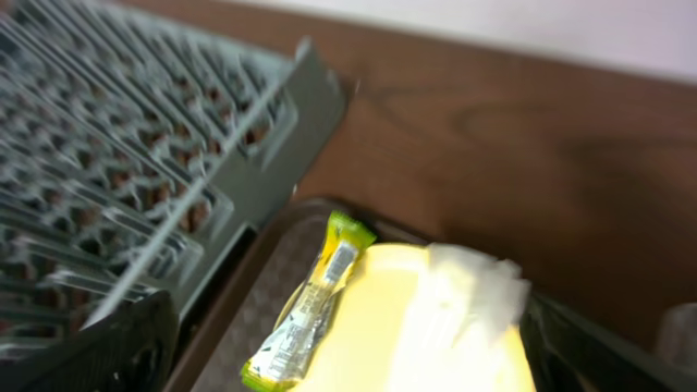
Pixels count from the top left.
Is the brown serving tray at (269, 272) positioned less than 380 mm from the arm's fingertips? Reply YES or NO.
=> YES
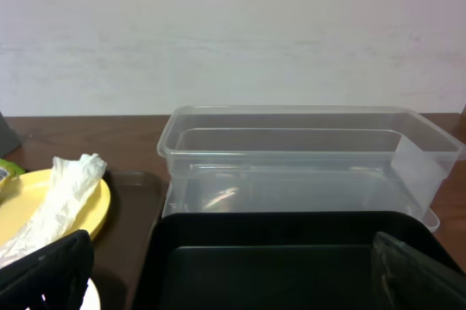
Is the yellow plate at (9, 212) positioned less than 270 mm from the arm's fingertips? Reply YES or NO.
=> NO
